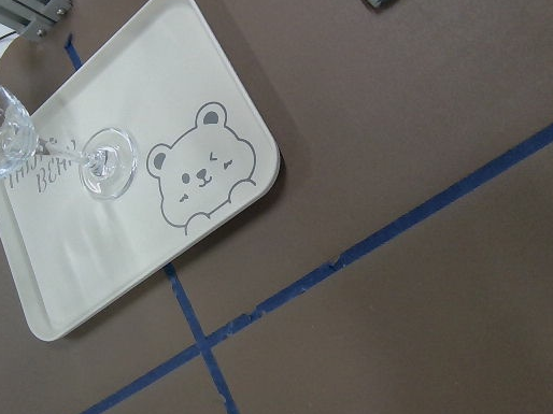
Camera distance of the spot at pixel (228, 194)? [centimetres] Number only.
41.0

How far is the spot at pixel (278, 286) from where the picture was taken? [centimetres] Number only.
38.4

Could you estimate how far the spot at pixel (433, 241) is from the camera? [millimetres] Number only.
340

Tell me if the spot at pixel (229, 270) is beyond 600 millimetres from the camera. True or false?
false

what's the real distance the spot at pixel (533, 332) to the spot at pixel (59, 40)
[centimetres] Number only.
50.6

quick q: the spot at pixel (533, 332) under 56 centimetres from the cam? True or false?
true

